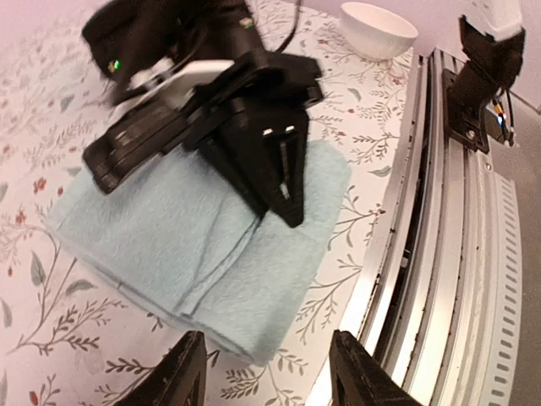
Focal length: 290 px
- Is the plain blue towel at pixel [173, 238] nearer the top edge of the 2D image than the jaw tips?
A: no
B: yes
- B
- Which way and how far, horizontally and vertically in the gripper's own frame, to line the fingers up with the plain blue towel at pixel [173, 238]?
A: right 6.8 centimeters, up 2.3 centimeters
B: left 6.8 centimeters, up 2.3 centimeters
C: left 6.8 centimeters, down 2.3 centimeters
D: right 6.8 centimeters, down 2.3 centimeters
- C
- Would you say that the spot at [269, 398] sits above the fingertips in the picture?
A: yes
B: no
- B
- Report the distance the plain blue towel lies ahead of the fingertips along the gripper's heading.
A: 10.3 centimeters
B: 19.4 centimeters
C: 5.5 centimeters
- A
